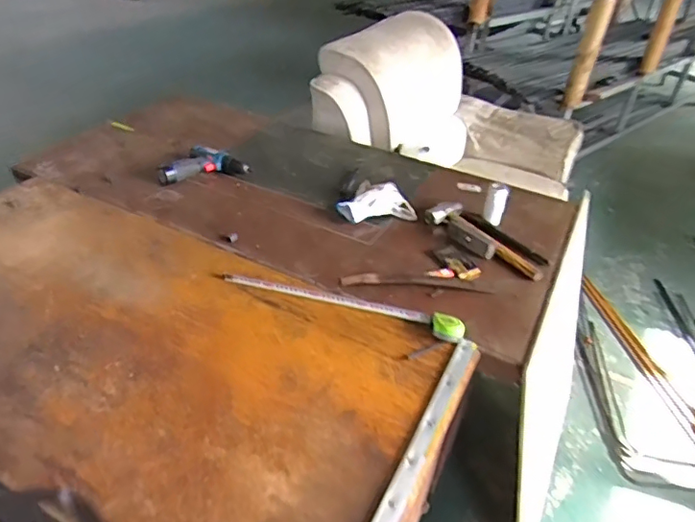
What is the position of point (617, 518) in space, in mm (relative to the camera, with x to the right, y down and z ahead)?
(778, 742, 1547)

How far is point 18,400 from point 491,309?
2.823ft

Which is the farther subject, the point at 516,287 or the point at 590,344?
the point at 590,344

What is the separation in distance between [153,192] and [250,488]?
871 millimetres

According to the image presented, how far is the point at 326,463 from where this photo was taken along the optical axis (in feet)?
2.63

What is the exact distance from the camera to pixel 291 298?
1.08 meters

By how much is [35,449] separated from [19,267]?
19.03 inches

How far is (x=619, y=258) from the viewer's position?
247.5cm

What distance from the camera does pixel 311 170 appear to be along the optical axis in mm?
1503

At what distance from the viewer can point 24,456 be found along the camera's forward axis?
0.78m

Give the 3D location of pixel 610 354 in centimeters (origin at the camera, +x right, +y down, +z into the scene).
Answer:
(101.1, 36.0, 206.8)

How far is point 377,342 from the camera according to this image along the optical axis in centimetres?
100.4

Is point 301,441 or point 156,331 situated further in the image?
point 156,331

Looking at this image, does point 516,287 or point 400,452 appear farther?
point 516,287

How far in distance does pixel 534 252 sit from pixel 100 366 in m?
0.94

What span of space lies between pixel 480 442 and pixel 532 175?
1.29 m

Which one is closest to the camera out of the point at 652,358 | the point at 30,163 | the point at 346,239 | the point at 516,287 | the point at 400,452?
the point at 400,452

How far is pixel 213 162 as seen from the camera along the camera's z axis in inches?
57.16

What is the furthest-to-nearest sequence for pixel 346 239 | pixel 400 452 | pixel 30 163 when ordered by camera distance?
pixel 30 163, pixel 346 239, pixel 400 452

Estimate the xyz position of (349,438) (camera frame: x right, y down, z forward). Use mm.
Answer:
(4, 276, 836)

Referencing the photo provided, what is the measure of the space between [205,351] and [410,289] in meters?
0.43

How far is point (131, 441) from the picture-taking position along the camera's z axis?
80.6 cm

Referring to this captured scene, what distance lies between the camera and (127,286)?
109.2 centimetres
